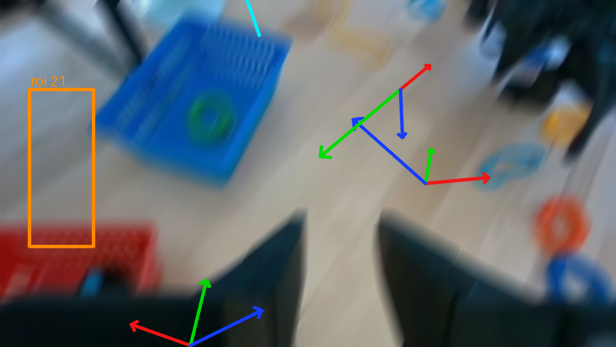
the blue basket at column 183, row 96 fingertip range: 280 mm
